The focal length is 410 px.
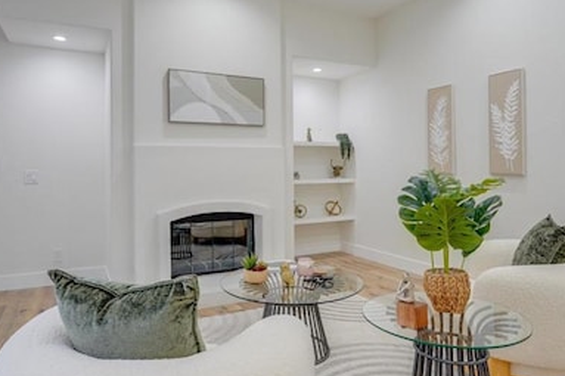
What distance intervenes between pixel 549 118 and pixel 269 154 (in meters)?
2.39

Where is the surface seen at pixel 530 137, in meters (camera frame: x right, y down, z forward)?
(2.02, -0.42, 3.48)

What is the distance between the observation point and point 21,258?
405 centimetres

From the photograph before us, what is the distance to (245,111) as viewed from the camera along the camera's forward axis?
4029 millimetres

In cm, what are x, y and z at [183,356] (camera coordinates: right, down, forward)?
(-27, 45, 111)

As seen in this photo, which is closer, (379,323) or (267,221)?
(379,323)

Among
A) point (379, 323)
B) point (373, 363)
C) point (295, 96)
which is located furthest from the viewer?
point (295, 96)

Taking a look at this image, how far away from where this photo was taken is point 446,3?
412 cm

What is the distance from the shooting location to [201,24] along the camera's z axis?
3808mm

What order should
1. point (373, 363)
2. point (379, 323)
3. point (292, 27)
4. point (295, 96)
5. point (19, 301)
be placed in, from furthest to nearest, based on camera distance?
point (295, 96), point (292, 27), point (19, 301), point (373, 363), point (379, 323)

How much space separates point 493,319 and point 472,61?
2859 millimetres

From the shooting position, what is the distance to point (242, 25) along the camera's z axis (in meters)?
4.01

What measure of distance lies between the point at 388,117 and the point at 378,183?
0.80 m

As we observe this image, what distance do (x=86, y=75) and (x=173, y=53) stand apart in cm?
123

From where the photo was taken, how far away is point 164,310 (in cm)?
108

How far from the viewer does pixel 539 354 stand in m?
2.10

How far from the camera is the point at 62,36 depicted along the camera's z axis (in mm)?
3697

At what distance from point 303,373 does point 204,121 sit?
3.04 m

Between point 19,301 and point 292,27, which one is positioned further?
point 292,27

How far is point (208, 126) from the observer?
391cm

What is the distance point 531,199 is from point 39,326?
11.7ft

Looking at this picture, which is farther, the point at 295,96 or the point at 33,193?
the point at 295,96

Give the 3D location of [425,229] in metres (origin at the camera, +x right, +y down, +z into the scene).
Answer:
(0.56, 0.16, 1.67)
